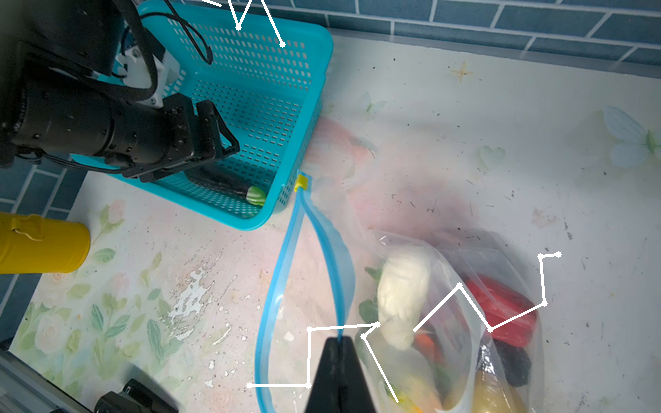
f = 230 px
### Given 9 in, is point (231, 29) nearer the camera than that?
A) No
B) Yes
A) No

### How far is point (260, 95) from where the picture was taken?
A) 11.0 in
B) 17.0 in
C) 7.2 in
B) 17.0 in

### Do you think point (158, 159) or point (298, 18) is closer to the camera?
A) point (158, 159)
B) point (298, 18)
A) point (158, 159)

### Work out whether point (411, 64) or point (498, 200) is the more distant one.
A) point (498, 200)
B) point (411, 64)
B) point (411, 64)

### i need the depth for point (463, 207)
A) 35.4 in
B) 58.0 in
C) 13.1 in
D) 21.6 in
C) 13.1 in

